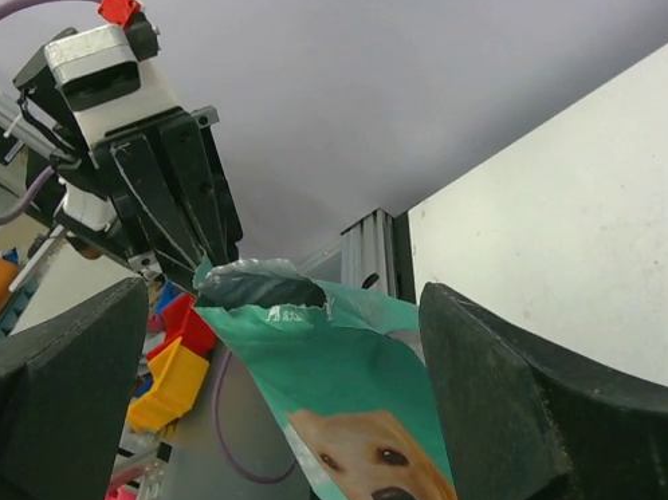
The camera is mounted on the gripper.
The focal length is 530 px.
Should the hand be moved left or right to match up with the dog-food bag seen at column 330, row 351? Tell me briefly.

Right!

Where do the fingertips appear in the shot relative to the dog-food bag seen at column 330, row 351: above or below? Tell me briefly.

In the shot, the fingertips are above the dog-food bag seen at column 330, row 351.

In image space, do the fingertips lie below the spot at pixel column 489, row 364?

No.

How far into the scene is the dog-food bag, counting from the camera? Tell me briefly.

I'd say 0.188m.

